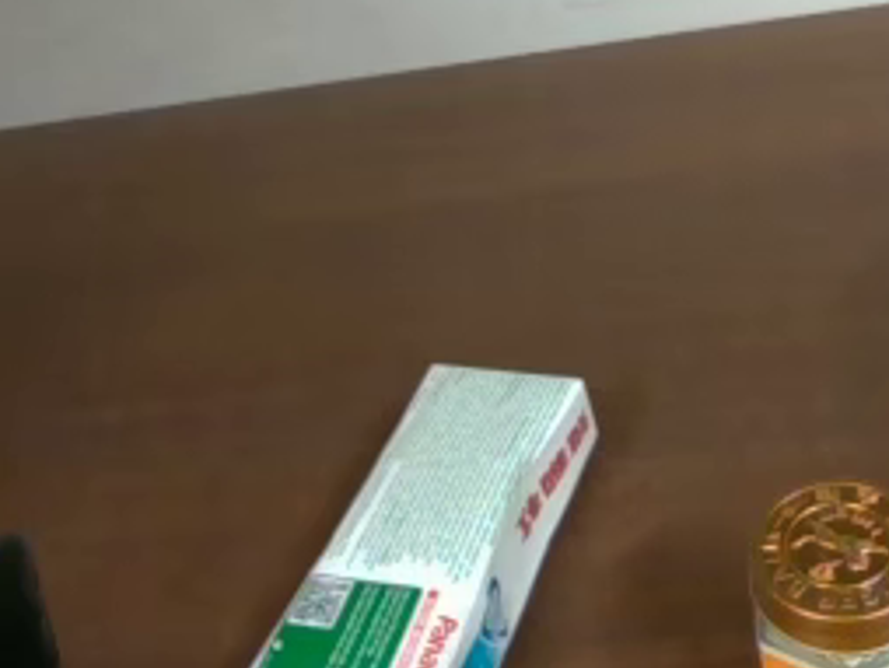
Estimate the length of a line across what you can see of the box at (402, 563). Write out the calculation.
Real span ≈ 5.2 cm
Edge pixels: (336, 535), (523, 614)
Span in the image = √((523 - 336)² + (614 - 535)²) = 203 px
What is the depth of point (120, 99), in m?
0.651
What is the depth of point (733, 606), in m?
0.294
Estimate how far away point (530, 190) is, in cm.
49.9
